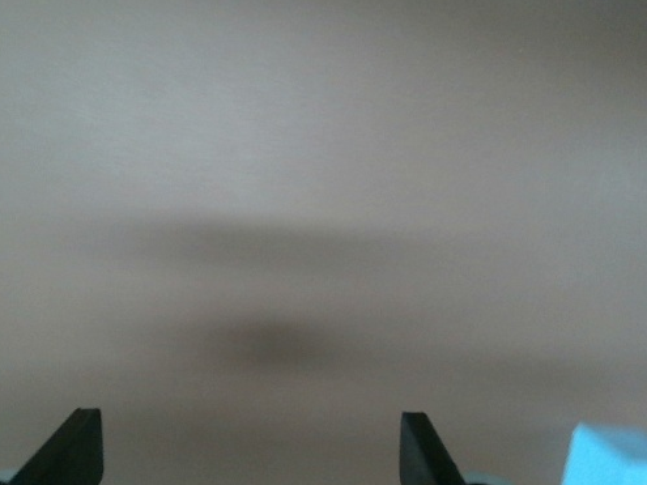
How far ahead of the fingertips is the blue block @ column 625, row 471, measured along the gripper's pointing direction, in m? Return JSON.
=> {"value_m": 0.197}
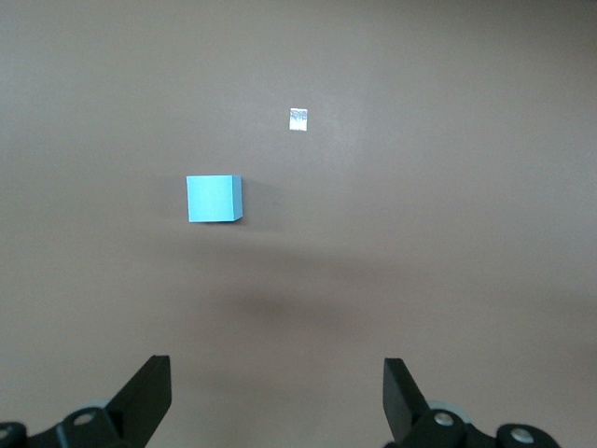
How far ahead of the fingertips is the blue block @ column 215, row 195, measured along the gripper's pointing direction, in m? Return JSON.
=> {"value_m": 0.315}
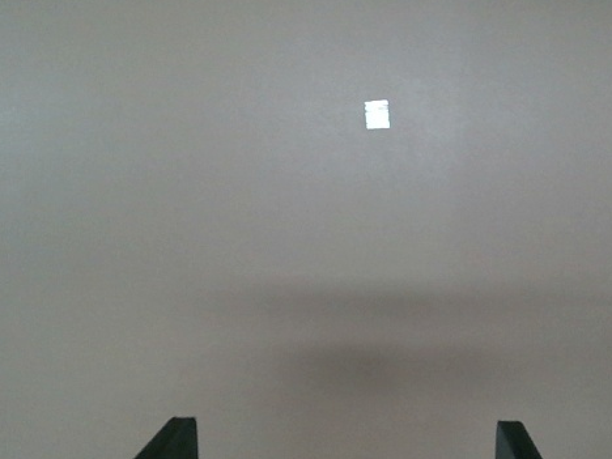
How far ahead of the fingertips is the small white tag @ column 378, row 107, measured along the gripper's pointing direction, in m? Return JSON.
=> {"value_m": 0.406}
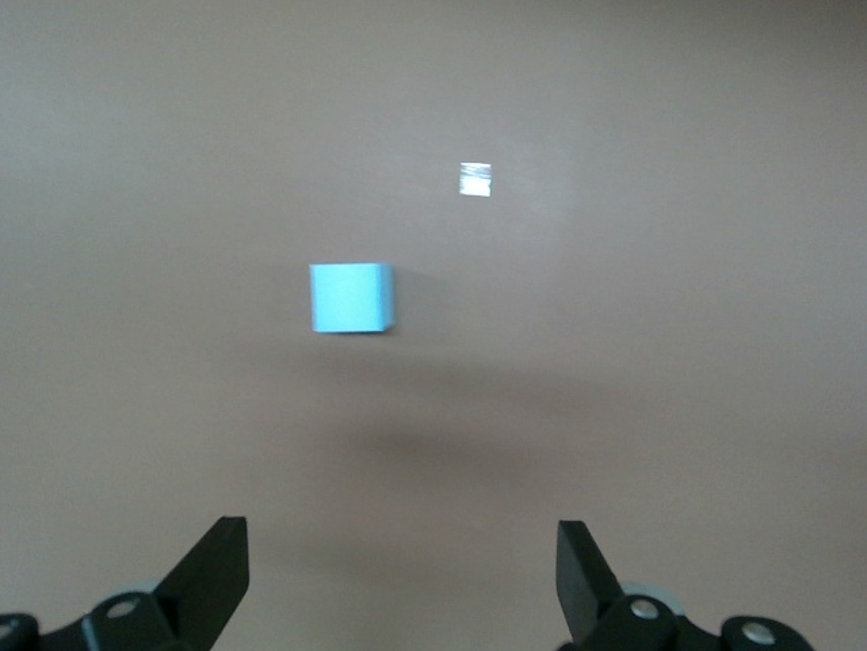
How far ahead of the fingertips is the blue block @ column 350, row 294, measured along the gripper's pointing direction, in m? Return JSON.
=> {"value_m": 0.307}
